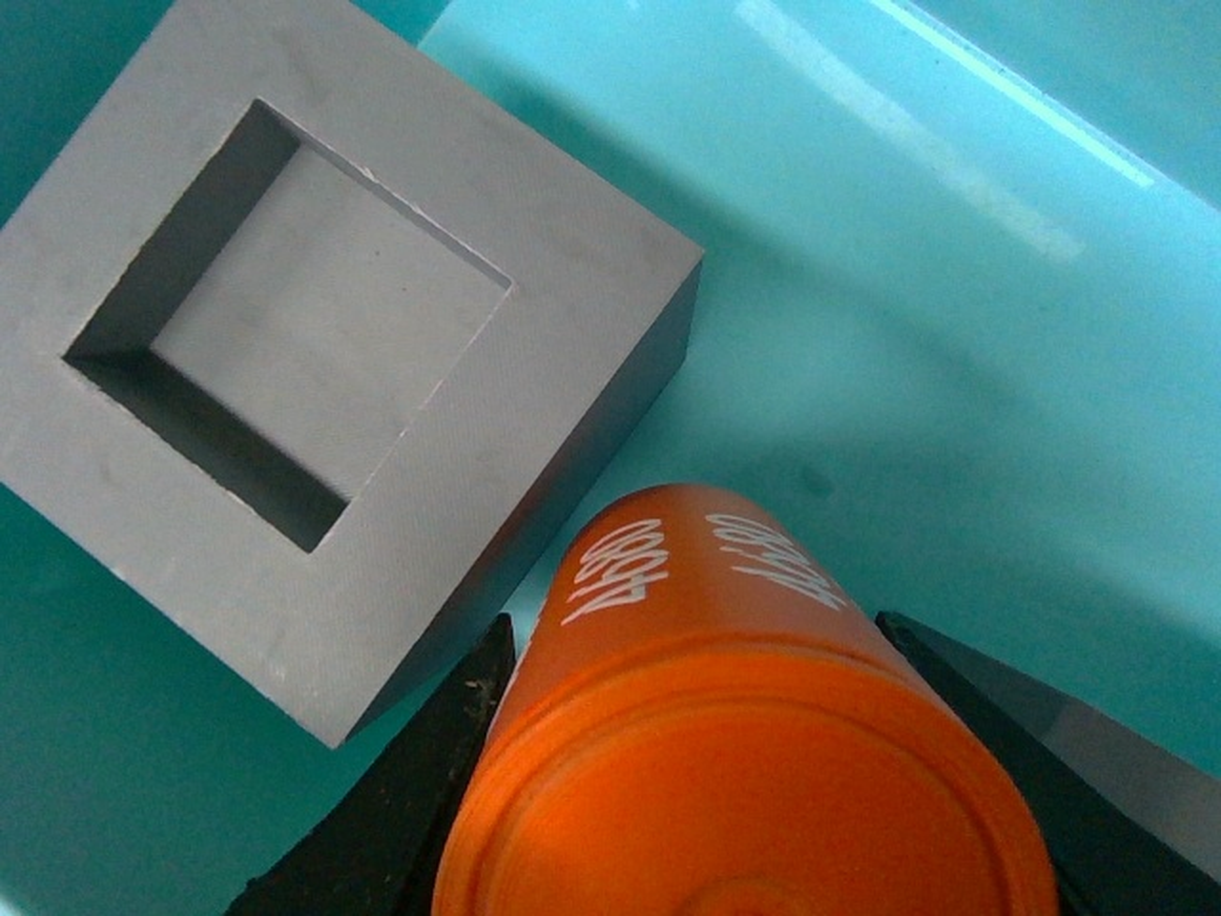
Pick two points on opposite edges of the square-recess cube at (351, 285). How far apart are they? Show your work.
Physical size ≈ 8.8 cm
Endpoints: (127, 580), (490, 103)
Size in pixels = √((490 − 127)² + (580 − 103)²) = 599 px
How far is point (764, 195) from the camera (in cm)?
18.6
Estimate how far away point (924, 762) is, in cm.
5.7
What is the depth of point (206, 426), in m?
0.122
